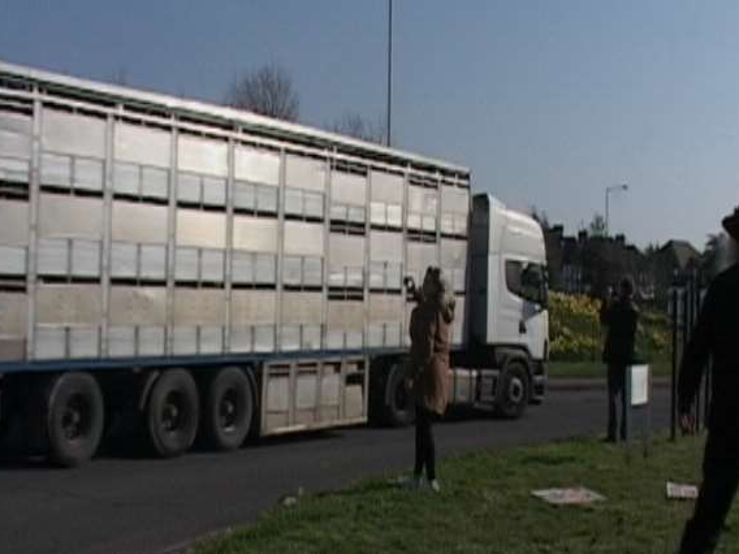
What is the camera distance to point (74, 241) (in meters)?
15.1

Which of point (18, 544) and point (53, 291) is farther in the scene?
point (53, 291)

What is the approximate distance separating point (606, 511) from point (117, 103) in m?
7.42

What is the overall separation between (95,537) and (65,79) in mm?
5720

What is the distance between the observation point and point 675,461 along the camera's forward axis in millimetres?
15511

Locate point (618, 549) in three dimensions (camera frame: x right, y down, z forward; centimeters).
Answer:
(175, 191, 989)

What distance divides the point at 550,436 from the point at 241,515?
9118 mm

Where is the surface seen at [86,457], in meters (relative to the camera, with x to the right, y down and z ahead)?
(-3.13, 2.00, 15.60)

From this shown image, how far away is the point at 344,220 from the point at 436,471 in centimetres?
652

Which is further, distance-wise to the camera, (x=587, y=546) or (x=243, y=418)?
(x=243, y=418)

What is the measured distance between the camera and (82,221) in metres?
15.2

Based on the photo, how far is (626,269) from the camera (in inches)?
3133

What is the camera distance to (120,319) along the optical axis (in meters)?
15.8

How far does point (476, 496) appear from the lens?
1236 cm

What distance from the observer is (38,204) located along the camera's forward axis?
47.9 feet

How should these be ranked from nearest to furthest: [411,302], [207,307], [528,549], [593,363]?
[528,549]
[207,307]
[411,302]
[593,363]

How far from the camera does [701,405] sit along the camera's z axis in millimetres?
20637

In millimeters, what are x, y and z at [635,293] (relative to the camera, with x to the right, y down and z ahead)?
(3711, 227, 19693)

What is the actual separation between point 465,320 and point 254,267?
6.27 m

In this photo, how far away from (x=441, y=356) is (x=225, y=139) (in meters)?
5.61

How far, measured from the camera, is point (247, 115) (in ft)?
58.6

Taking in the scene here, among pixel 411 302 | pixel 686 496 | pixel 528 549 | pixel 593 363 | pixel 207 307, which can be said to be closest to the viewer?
pixel 528 549
